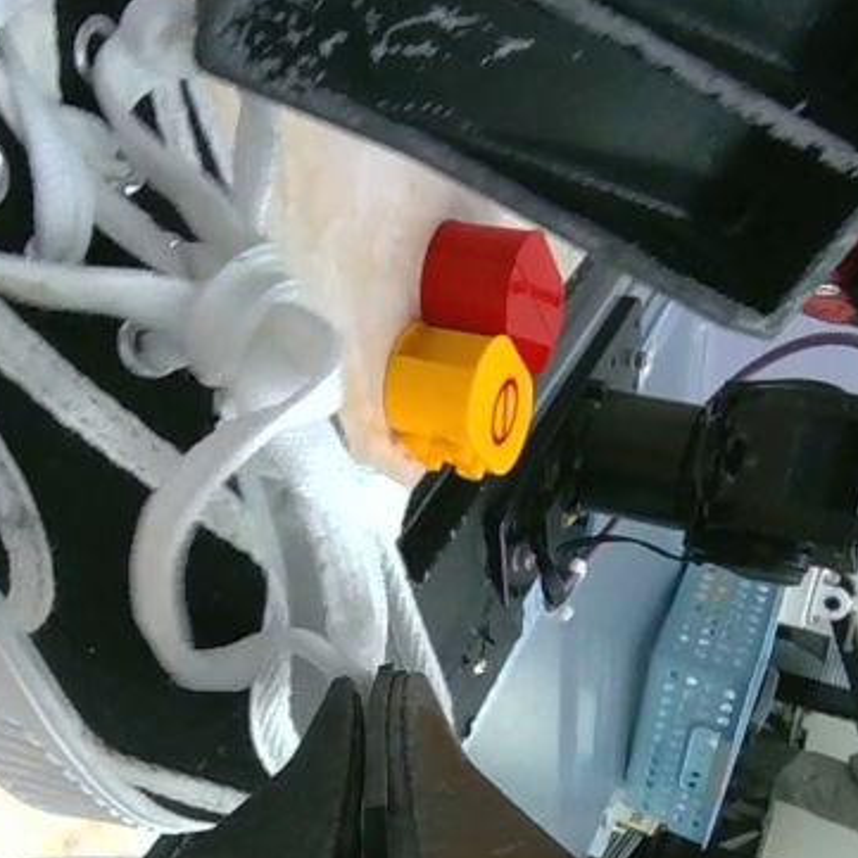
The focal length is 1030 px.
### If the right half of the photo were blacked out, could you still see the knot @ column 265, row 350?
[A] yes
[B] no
A

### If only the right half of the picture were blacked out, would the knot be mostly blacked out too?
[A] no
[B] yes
A

